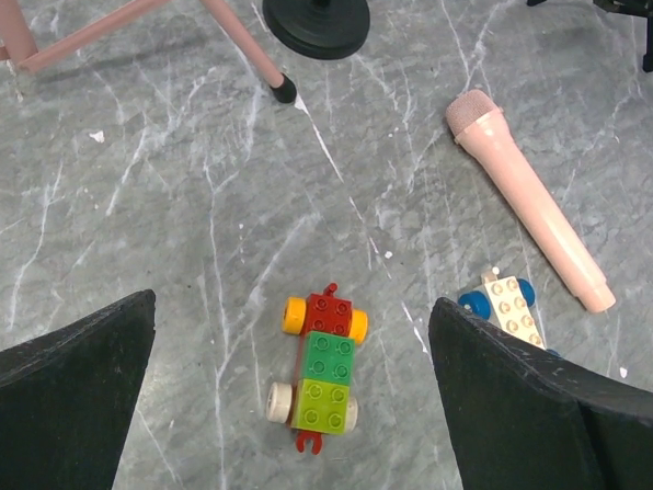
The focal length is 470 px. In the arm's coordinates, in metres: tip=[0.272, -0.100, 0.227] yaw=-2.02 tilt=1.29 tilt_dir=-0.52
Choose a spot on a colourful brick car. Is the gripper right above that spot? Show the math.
Colourful brick car: at (320, 362)
Where the gripper would land: (231, 384)
Gap right in the image ≈ 0.054 m
Gap up in the image ≈ 0.010 m
Image right, in the arm's axes = (cos(yaw), sin(yaw)) = (cos(-2.02), sin(-2.02)) = (-0.434, -0.901)
Image up, in the arm's axes = (-sin(yaw), cos(yaw)) = (0.901, -0.434)
Move = gap right · image right + gap up · image up = 0.054 · (-0.434, -0.901) + 0.010 · (0.901, -0.434) = (-0.014, -0.053) m
Goal = tip + move = (0.272, -0.100) + (-0.014, -0.053) = (0.258, -0.153) m
Length of the move = √((-0.014)² + (-0.053)²) = 0.055 m
Lined up (within 0.02 m)? 0.055 ≥ 0.02, so no
